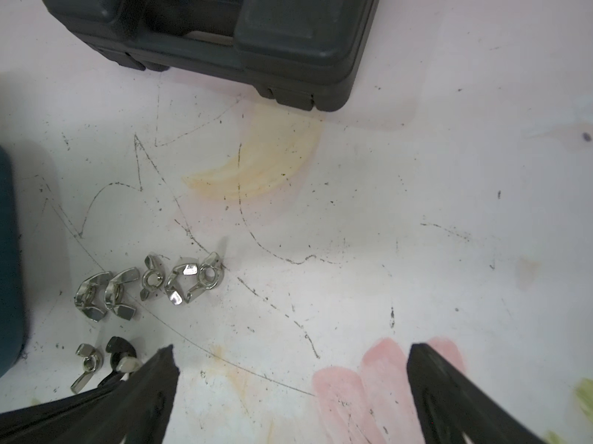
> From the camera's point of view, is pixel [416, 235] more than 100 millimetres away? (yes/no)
yes
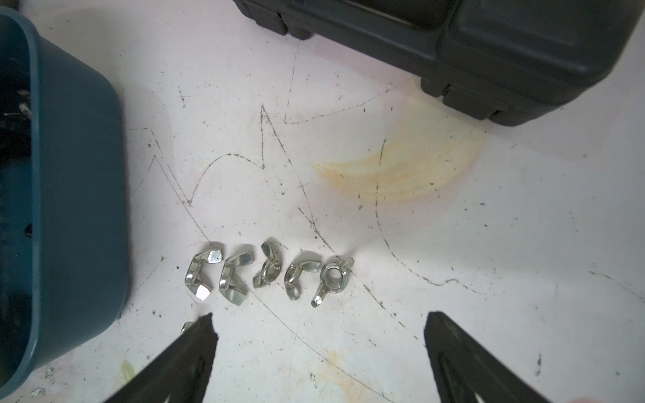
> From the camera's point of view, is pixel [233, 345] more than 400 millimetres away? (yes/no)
no
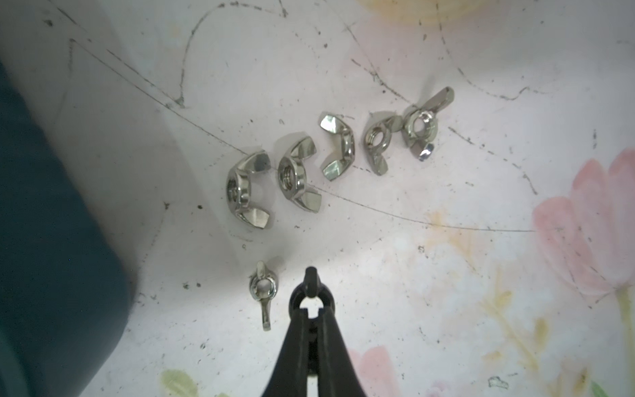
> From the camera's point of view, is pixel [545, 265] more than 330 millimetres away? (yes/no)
no
